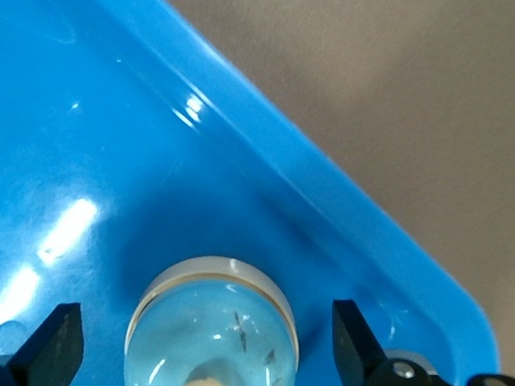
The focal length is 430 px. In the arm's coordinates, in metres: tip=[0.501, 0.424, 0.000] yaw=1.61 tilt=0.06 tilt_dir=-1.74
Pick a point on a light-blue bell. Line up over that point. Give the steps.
Light-blue bell: pixel (212, 352)
Spot straight below the gripper: (207, 309)
Gap right in the picture ~ 0.005 m
Gap up in the picture ~ -0.001 m
Picture right, in the arm's axes = (cos(yaw), sin(yaw)) = (cos(1.61), sin(1.61)) = (-0.039, 0.999)
Picture up, in the arm's axes = (-sin(yaw), cos(yaw)) = (-0.999, -0.039)
Move = gap right * picture right + gap up * picture up = 0.005 * (-0.039, 0.999) + (-0.001) * (-0.999, -0.039) = (0.001, 0.005) m
Goal = tip + move = (0.501, 0.424) + (0.001, 0.005) = (0.502, 0.429) m
Length of the move = sqrt(0.001**2 + 0.005**2) = 0.005 m
Lined up already (within 0.02 m)? 0.005 < 0.02, so yes
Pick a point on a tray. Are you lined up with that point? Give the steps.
Tray: pixel (321, 187)
Spot straight below the gripper: (207, 309)
Gap right in the picture ~ 0.040 m
Gap up in the picture ~ 0.051 m
Picture right, in the arm's axes = (cos(yaw), sin(yaw)) = (cos(1.61), sin(1.61)) = (-0.039, 0.999)
Picture up, in the arm's axes = (-sin(yaw), cos(yaw)) = (-0.999, -0.039)
Move = gap right * picture right + gap up * picture up = 0.040 * (-0.039, 0.999) + 0.051 * (-0.999, -0.039) = (-0.053, 0.038) m
Goal = tip + move = (0.501, 0.424) + (-0.053, 0.038) = (0.448, 0.462) m
Length of the move = sqrt((-0.053)**2 + 0.038**2) = 0.065 m
Lined up (within 0.02 m)? 0.065 >= 0.02, so no
